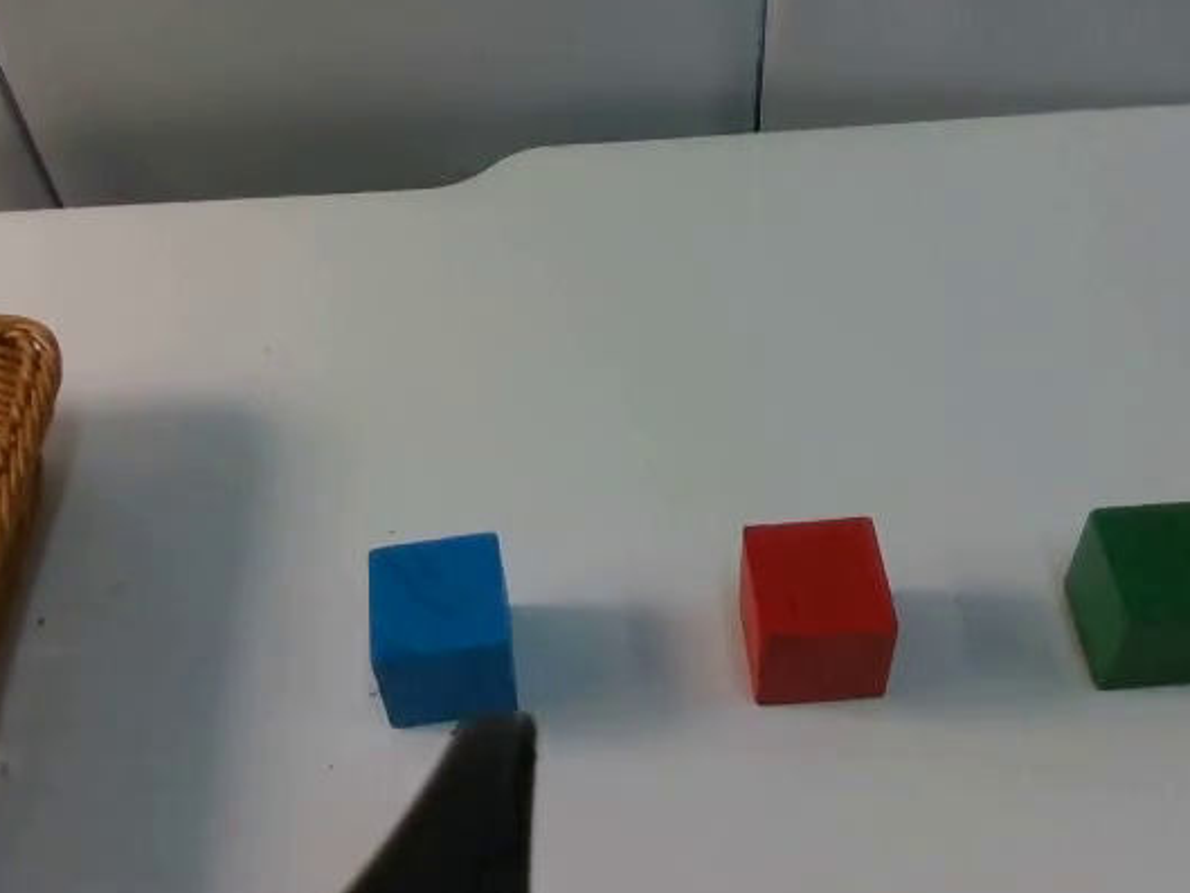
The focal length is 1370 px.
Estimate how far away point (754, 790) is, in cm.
48.5
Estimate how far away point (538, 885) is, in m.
0.467
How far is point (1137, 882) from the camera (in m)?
0.457
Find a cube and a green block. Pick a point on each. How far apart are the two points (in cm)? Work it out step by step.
Cube: at (442, 653), depth ~ 47.2 cm
Green block: at (1166, 606), depth ~ 46.9 cm
Gap in the image plane ~ 24.7 cm
Depth gap = 47.2 - 46.9 = 0.3 cm
Total distance = sqrt(gap in the image plane**2 + depth gap**2) = sqrt(24.7**2 + 0.3**2) = 24.7 cm
